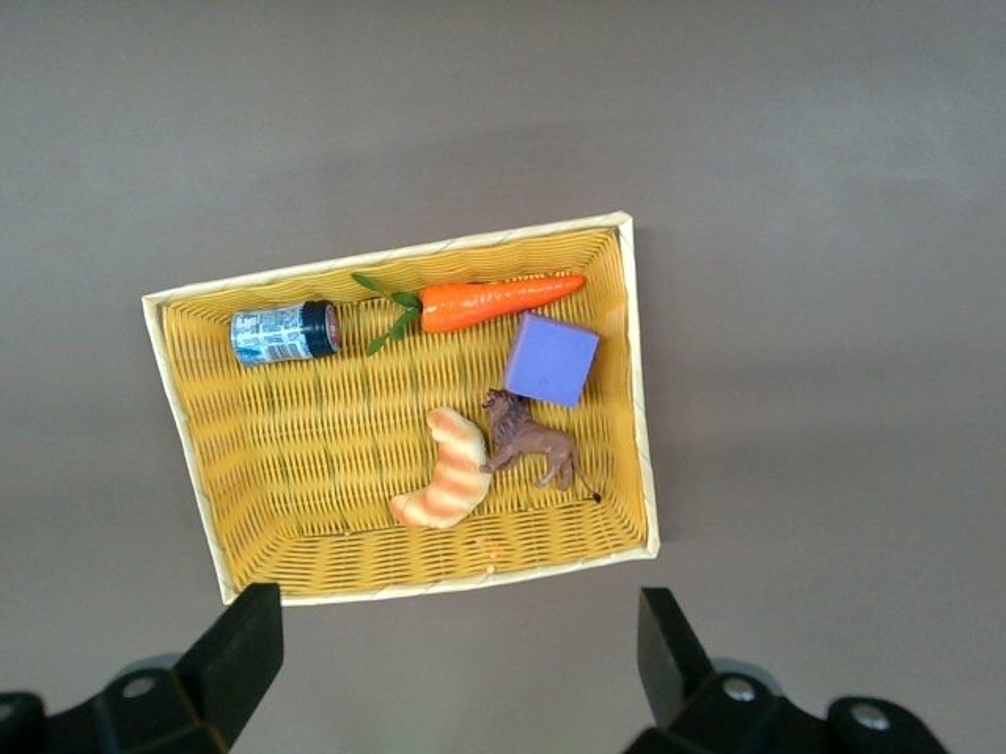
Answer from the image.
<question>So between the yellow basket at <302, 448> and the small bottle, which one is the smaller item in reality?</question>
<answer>The small bottle</answer>
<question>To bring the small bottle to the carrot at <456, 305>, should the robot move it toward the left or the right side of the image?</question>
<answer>Right</answer>
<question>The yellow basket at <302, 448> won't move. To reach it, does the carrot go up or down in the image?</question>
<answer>Down</answer>
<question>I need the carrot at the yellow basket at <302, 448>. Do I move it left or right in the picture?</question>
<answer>Left</answer>
